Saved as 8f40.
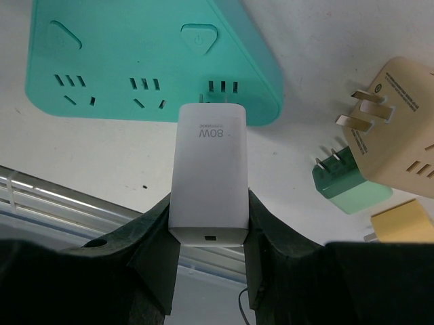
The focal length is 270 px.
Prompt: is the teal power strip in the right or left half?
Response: left

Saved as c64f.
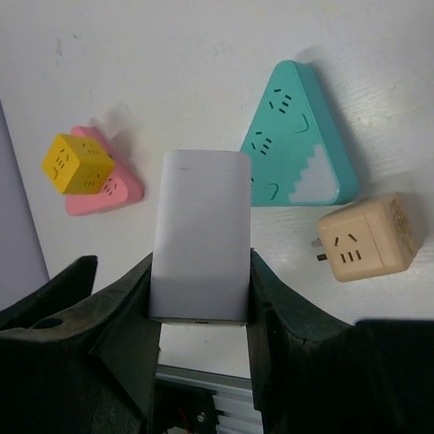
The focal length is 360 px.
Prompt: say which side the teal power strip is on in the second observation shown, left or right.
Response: right

